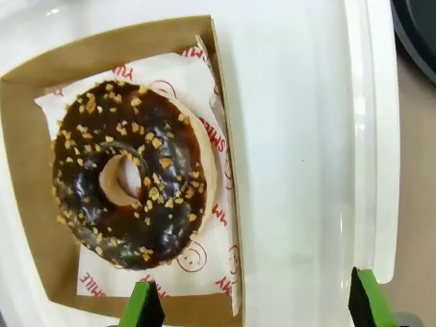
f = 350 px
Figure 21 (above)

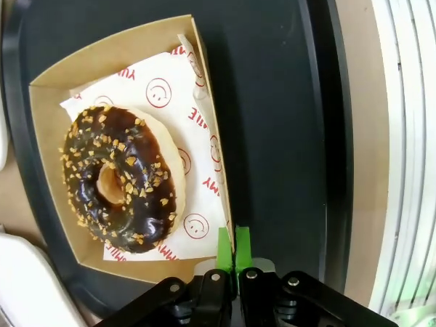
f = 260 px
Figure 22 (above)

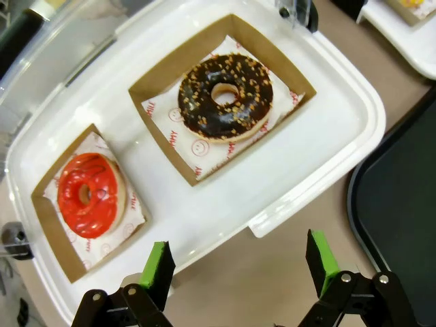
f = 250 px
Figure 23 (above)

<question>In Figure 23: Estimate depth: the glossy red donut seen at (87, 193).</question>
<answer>The camera is 25.0 cm from the glossy red donut seen at (87, 193).</answer>
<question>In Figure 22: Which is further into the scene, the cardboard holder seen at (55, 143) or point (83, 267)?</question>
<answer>Point (83, 267), by depth.</answer>
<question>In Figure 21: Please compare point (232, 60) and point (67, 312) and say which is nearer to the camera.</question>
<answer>Pretty sure it's point (232, 60).</answer>
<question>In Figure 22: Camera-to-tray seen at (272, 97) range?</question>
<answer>Depth: 14.9 cm.</answer>
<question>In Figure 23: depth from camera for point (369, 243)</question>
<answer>20.9 cm.</answer>
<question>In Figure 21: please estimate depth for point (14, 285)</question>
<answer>Depth: 25.0 cm.</answer>
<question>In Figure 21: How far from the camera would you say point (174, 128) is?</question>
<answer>Depth: 14.5 cm.</answer>
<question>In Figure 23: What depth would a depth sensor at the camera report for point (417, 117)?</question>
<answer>Around 20.9 cm.</answer>
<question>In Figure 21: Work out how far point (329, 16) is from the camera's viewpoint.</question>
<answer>Approximately 14.3 cm.</answer>
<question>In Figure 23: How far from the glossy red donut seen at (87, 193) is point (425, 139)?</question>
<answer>Best guess: 38.8 cm.</answer>
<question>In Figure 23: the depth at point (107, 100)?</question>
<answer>Estimated at 28.8 cm.</answer>
